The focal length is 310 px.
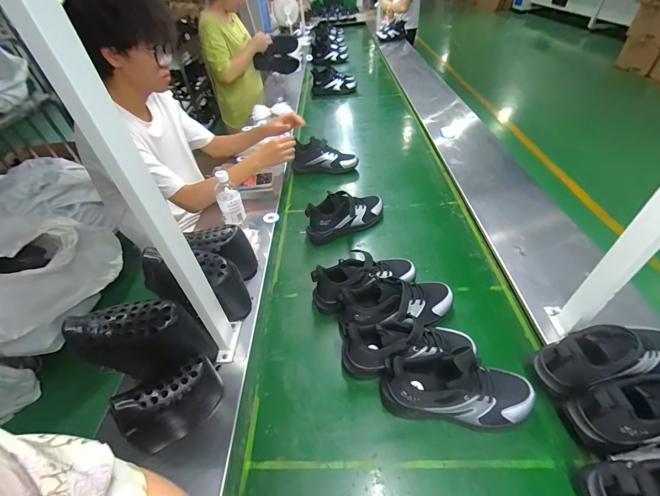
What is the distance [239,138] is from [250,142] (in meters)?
0.041

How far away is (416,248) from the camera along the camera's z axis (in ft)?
2.612

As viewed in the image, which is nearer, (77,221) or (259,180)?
(259,180)

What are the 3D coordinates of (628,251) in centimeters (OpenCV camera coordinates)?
(42.5, 0.5, 43.5)

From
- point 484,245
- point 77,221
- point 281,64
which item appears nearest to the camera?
point 484,245

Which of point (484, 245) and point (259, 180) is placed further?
point (259, 180)

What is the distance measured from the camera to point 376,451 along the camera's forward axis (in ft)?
1.596

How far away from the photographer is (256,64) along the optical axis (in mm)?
1652

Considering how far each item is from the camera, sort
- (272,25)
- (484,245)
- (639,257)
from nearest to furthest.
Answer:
(639,257) → (484,245) → (272,25)

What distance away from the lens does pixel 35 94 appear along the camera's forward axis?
1.549 m

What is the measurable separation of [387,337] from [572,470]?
314 mm

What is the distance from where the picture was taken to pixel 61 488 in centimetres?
19.1

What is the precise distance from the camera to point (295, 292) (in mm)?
728

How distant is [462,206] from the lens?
90.9 centimetres

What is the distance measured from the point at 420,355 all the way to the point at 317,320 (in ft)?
0.771

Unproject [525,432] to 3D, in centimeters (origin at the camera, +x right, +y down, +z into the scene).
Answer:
(31.0, 29.3, 48.4)

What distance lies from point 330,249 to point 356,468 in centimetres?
48.9

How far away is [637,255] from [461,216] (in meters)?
0.458

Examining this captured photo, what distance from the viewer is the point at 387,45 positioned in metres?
2.302

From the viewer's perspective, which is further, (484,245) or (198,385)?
(484,245)

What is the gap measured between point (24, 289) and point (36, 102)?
3.310 feet

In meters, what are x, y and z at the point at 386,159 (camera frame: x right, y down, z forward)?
(0.230, -0.359, 1.233)

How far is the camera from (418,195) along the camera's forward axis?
995 mm
